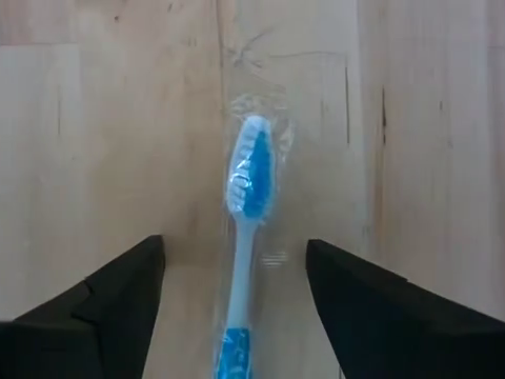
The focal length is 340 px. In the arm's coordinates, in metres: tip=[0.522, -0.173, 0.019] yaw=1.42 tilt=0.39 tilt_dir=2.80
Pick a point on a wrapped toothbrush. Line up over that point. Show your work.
Wrapped toothbrush: pixel (249, 179)
Going straight down, the gripper lands at: (235, 252)
Error right in the picture ≈ 0.003 m
Error up in the picture ≈ 0.023 m
Picture right, in the arm's axes = (cos(yaw), sin(yaw)) = (cos(1.42), sin(1.42)) = (0.150, 0.989)
Picture up, in the arm's axes = (-sin(yaw), cos(yaw)) = (-0.989, 0.150)
Move = error right · picture right + error up · picture up = 0.003 · (0.150, 0.989) + 0.023 · (-0.989, 0.150) = (-0.022, 0.006) m
New position = tip + move = (0.522, -0.173) + (-0.022, 0.006) = (0.500, -0.167) m
Distance to move = √((-0.022)² + 0.006²) = 0.023 m
Lined up already (within 0.02 m)? 0.023 ≥ 0.02, so no
